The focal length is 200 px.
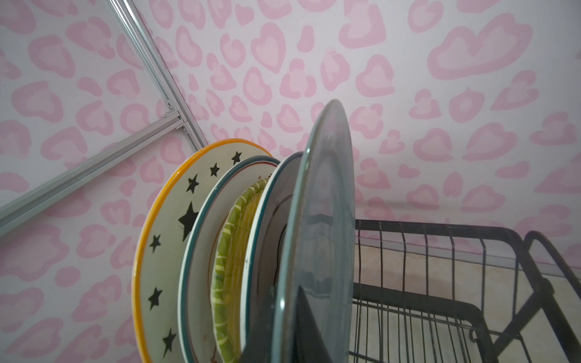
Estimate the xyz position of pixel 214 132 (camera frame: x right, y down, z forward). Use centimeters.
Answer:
(-19.1, -12.9, 56.9)

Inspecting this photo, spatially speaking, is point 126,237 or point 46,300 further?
point 126,237

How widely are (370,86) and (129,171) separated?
537 mm

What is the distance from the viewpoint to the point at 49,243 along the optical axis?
36.7cm

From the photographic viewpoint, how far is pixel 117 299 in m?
0.455

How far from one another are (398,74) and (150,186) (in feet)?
1.889

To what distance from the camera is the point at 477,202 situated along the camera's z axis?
0.379m

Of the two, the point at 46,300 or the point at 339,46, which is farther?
the point at 46,300

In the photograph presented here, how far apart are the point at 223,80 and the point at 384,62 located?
33.3 cm

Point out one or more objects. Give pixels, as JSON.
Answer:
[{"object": "large grey-blue plate", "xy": [324, 220]}]

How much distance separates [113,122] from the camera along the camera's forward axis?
0.441 metres

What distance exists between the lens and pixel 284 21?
0.350 m

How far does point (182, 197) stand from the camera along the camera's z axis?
145 millimetres

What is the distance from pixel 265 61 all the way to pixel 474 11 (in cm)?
31.2

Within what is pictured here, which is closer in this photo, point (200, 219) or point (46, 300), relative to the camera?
point (200, 219)

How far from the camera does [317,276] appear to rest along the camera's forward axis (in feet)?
0.422

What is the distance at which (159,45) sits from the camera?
0.479m

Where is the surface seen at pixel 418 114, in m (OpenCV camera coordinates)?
(0.230, -0.106, 0.342)
